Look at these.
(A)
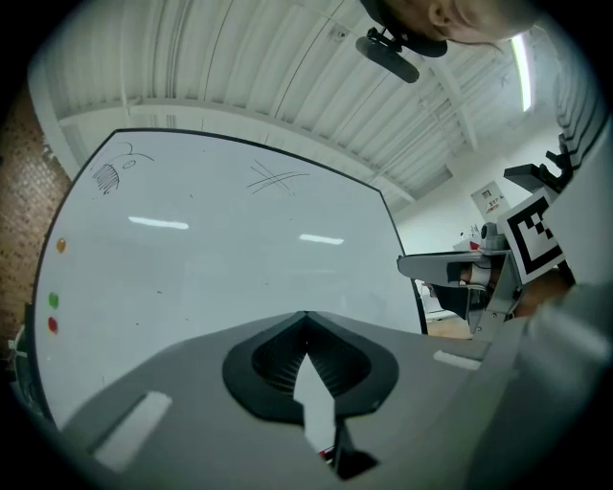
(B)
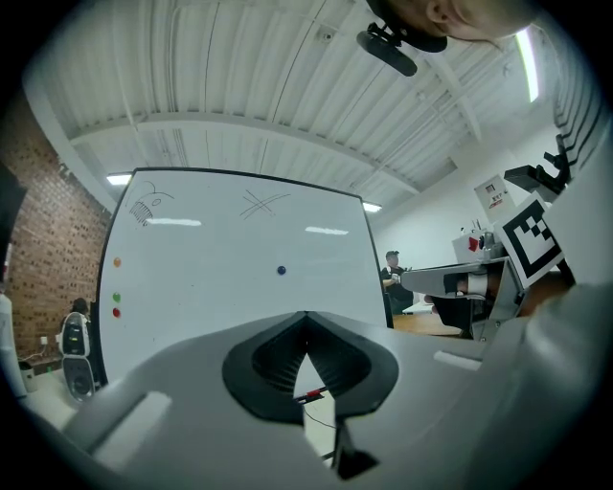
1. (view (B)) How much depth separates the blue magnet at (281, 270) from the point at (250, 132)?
28.7 inches
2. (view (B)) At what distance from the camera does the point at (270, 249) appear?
20.2 inches
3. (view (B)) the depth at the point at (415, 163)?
80.9 inches
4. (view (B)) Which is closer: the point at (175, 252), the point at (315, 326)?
the point at (315, 326)
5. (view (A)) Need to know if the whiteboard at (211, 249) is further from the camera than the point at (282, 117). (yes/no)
no
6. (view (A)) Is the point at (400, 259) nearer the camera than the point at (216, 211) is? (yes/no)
yes
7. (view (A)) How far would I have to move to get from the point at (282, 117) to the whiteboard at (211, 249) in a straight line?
65.5 inches
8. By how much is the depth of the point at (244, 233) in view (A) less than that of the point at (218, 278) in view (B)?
4.7 inches
